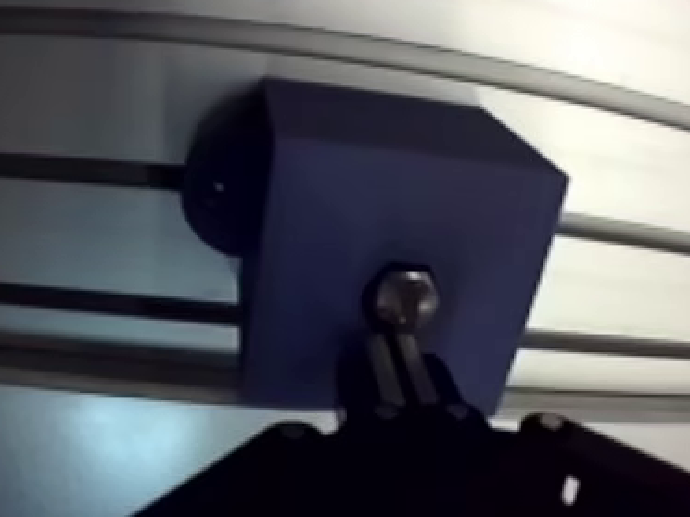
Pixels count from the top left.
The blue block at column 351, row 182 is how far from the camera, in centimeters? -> I'd estimate 16.6 centimeters.
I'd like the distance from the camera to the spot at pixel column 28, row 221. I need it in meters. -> Its depth is about 0.229 meters.
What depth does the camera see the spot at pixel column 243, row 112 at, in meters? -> About 0.223 meters.
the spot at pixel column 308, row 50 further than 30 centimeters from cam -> No
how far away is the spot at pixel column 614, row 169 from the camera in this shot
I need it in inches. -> I'd estimate 9.9 inches.
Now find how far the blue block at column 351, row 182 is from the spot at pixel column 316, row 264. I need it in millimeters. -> Just about 22 millimeters.
